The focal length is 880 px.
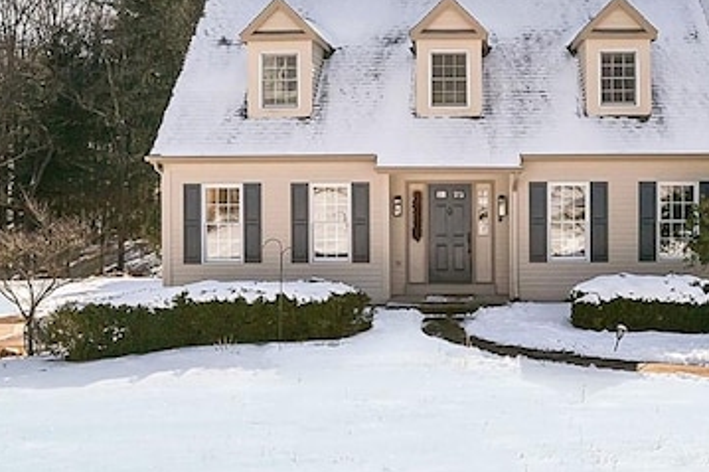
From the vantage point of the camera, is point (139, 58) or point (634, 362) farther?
point (139, 58)

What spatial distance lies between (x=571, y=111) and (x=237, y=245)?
22.1 feet

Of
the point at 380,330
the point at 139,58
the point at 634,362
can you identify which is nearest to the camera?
the point at 634,362

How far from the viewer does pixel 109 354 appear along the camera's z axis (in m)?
13.4

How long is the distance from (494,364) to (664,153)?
6.05 metres

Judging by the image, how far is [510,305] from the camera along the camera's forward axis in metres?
15.6

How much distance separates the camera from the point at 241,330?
535 inches

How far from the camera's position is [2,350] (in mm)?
15313

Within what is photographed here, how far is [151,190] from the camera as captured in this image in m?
31.3

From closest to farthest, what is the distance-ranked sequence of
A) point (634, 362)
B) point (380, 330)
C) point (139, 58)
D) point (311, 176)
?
point (634, 362) < point (380, 330) < point (311, 176) < point (139, 58)

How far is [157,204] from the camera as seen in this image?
31.7m

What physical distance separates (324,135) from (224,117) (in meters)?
2.01

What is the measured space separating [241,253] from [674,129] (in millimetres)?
8323

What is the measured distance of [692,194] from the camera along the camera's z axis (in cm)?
1565

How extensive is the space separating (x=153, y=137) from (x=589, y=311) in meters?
21.1

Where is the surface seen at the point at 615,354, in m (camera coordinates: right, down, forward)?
(3.59, 1.64, 11.98)

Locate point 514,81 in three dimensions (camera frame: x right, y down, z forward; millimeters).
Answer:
(3106, -2996, 16831)

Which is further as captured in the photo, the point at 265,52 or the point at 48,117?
the point at 48,117

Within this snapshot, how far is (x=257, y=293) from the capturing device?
13.7 meters

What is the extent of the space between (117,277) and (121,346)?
13.0 m

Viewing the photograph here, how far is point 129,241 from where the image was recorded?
115ft

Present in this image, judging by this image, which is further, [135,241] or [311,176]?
[135,241]

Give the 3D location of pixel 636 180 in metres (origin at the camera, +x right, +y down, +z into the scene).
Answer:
(5.17, -1.00, 15.70)
